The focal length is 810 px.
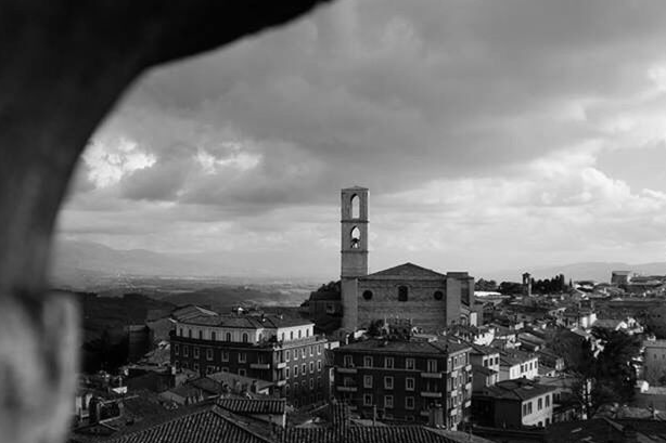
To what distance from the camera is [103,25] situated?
133cm

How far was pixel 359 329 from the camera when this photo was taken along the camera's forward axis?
70.1m

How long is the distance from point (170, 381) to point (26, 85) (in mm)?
46525

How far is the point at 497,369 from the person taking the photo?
50.7m

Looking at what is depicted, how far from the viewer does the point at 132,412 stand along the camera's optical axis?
1252 inches

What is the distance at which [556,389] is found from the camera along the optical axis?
1960 inches

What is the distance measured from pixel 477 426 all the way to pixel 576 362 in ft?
77.9

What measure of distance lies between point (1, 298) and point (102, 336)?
73.0 metres

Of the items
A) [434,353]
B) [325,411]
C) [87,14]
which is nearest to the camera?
[87,14]

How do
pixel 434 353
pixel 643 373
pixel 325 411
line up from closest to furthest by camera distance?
pixel 325 411, pixel 434 353, pixel 643 373

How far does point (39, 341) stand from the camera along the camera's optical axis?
1335mm

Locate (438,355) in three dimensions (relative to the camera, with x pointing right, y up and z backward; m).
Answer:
(5.48, -7.01, -42.27)

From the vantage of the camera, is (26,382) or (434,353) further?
(434,353)

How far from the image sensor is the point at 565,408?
163 feet

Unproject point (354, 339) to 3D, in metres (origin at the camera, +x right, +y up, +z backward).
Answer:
(1.48, -8.40, -57.27)

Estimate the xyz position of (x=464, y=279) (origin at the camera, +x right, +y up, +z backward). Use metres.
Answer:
(12.70, -5.69, -78.89)

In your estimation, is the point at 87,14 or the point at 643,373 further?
the point at 643,373

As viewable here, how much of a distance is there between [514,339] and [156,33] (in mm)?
69598

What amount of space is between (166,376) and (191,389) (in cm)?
954

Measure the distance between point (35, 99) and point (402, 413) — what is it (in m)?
43.5

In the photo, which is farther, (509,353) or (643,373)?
(643,373)

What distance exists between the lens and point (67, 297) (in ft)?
5.03

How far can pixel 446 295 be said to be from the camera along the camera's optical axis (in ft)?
237
